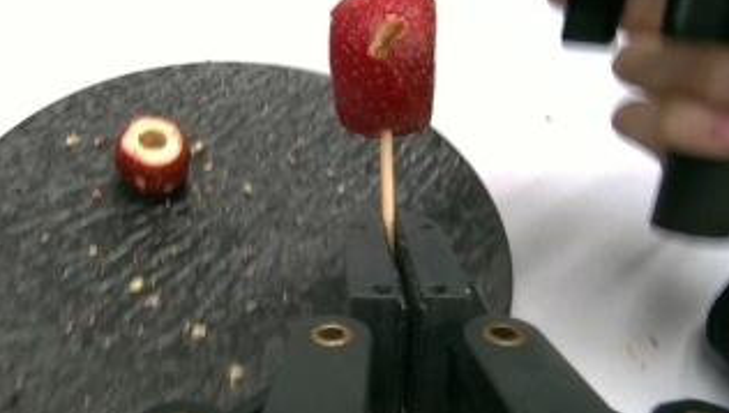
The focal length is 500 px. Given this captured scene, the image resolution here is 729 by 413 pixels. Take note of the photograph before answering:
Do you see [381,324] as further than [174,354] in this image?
No

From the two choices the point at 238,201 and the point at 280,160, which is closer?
the point at 238,201

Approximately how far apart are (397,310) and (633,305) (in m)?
0.18

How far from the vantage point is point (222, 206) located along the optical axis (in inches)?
8.14

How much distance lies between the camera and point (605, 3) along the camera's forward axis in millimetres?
173

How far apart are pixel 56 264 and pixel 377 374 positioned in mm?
142

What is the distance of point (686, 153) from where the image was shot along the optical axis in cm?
15.3

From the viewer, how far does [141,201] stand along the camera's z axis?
0.20 m

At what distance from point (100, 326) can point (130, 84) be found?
0.13m

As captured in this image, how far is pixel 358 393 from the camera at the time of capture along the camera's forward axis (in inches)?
2.34

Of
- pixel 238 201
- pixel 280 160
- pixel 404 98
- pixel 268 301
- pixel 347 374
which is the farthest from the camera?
pixel 280 160

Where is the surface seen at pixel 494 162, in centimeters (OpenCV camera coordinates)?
(7.0, -2.3, 27.5)

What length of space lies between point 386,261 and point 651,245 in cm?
21.1

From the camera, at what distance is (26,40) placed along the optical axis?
0.28 m

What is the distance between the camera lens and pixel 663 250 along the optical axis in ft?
0.82

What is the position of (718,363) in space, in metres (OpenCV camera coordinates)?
(0.144, 0.064, 0.208)

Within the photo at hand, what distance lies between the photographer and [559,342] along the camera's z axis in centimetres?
20.1

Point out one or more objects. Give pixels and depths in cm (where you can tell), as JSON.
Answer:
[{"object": "skewer", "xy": [384, 181]}, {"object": "plate", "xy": [21, 296], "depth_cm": 15.5}]
